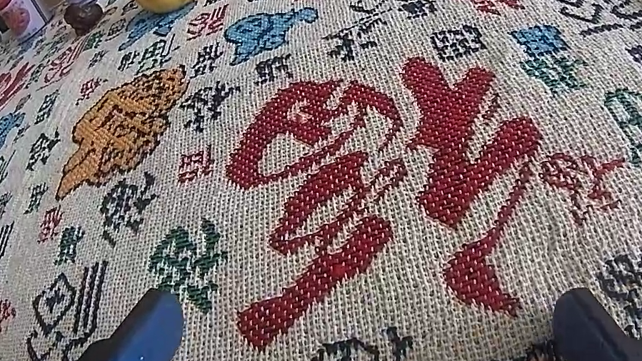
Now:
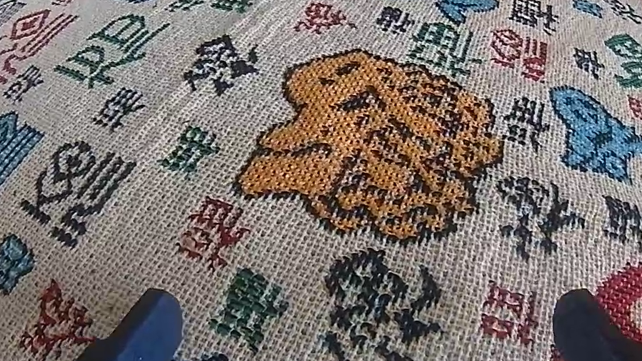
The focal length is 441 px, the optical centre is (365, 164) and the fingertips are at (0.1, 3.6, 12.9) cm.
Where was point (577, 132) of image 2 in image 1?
[244, 42]
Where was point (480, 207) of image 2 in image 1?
[171, 123]
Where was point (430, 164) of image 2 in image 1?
[145, 121]
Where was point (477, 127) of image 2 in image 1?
[174, 84]
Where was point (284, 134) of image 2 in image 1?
[74, 159]
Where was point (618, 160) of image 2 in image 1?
[278, 36]
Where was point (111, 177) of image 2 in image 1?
[5, 236]
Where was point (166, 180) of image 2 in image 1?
[28, 219]
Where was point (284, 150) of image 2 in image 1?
[75, 165]
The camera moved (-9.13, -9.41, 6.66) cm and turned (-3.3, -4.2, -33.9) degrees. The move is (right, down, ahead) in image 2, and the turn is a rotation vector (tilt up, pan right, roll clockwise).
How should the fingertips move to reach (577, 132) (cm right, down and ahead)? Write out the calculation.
Same point in image 1: (244, 42)
Lens distortion: too large to triangulate
Estimated depth ≈ 17.8 cm
Right of the camera ≈ 9.4 cm
Down from the camera ≈ -1.4 cm
From the fingertips = (right, down, depth) - fingertips = (9.4, -1.4, 17.8) - (0.1, 3.6, 12.9) = (9.3, -5.0, 4.9) cm
Between the fingers? no
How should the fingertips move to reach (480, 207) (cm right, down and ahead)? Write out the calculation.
Same point in image 1: (171, 123)
Lens distortion: too large to triangulate
Estimated depth ≈ 14.5 cm
Right of the camera = (x - centre x) · depth / focal length = (480 - 365) · 14.5 / 441 = 3.8 cm
Down from the camera = (y - centre y) · depth / focal length = (207 - 164) · 14.5 / 441 = 1.4 cm
From the fingertips = (right, down, depth) - fingertips = (3.8, 1.4, 14.5) - (0.1, 3.6, 12.9) = (3.7, -2.2, 1.6) cm
Between the fingers? no
